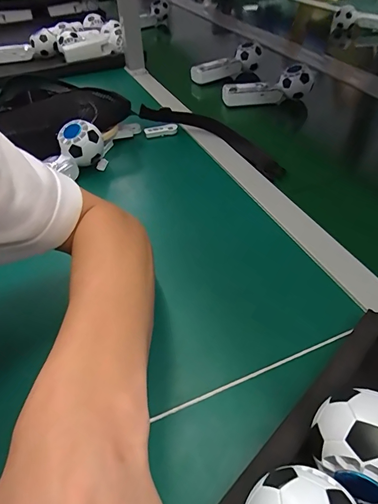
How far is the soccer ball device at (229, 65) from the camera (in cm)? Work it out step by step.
Edges: (192, 81), (262, 48)
True size ≈ 17.1 cm
Apparent size = √((262 - 192)² + (81 - 48)²) = 77 px
Focal length ≈ 370 px
Distance = focal length · true size / apparent size = 370 · 17.1 / 77 = 82.2 cm
